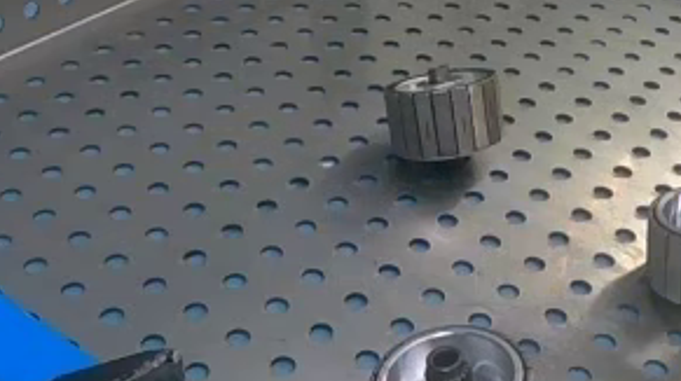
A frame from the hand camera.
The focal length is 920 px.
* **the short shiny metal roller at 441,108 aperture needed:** 3 cm.
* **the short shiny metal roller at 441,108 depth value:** 27 cm.
